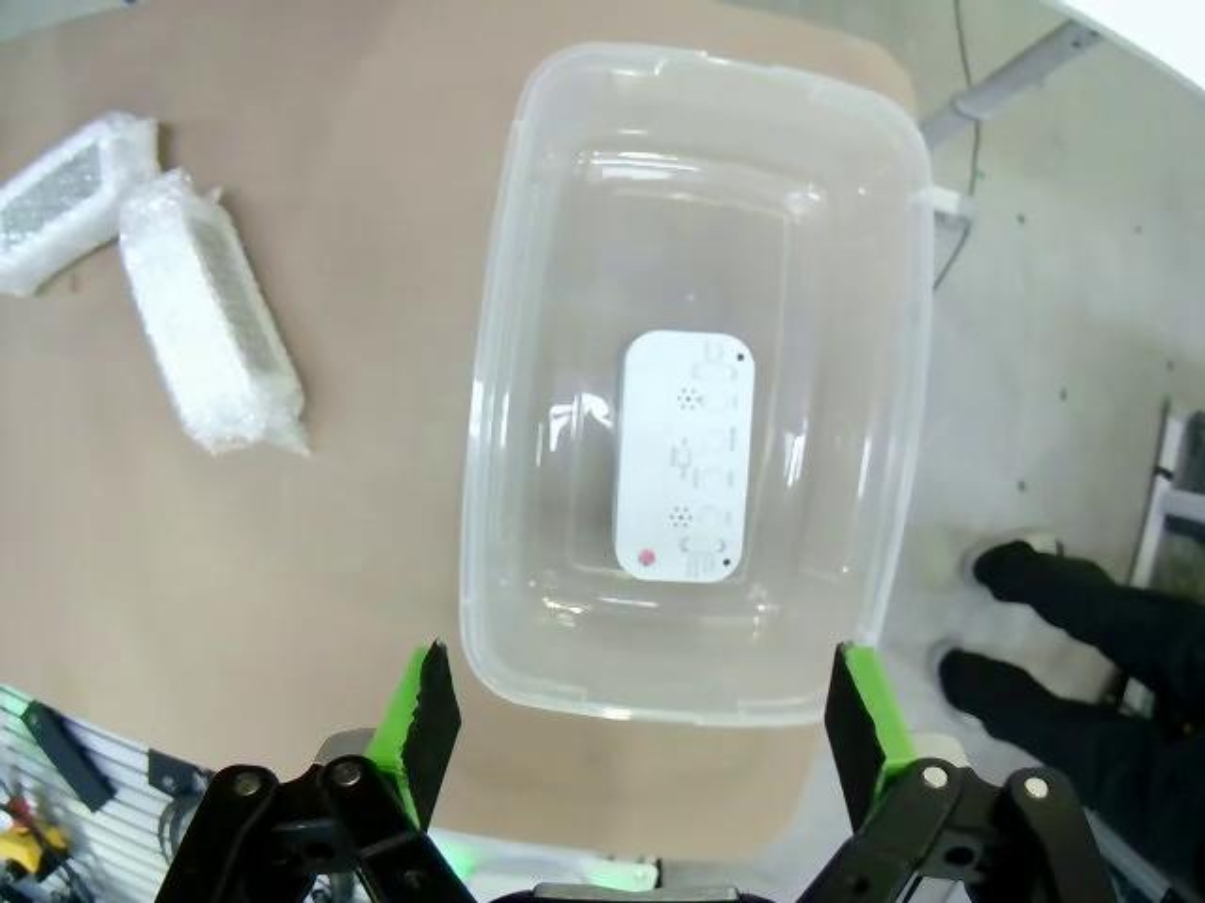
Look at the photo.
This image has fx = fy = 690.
<question>Not the length, the width: how wide is the unwrapped white clock at (684, 454)?
a. 7.1 centimetres
b. 10.5 centimetres</question>
<answer>a.</answer>
<question>Need to know how long the unwrapped white clock at (684, 454) is before moving on.
a. 13.3 centimetres
b. 4.4 centimetres
c. 6.4 centimetres
d. 9.2 centimetres</question>
<answer>a.</answer>
